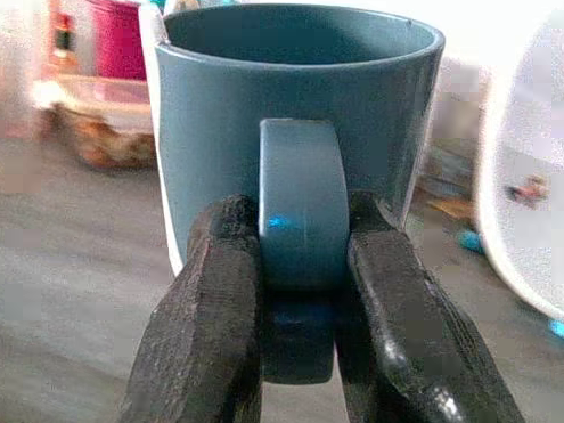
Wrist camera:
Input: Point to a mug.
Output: [295, 91]
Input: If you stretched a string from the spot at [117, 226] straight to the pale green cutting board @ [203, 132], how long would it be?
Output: I can't tell, because I don't see any pale green cutting board.
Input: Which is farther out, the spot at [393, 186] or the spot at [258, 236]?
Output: The spot at [393, 186] is more distant.
